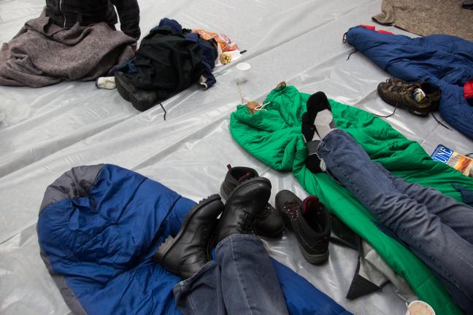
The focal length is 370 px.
Now find how far point column 459, row 122 is from the brown hiking boot located at column 406, row 98.
About 0.23 m apart.

How far from the camera would you say point column 459, row 122 is?
The depth is 1.52 m.

Is point column 468, row 114 at a shallower depth than point column 160, row 221?
No

Is the separation between the brown hiking boot located at column 406, row 98 and the camera under 2.6 m?
Yes

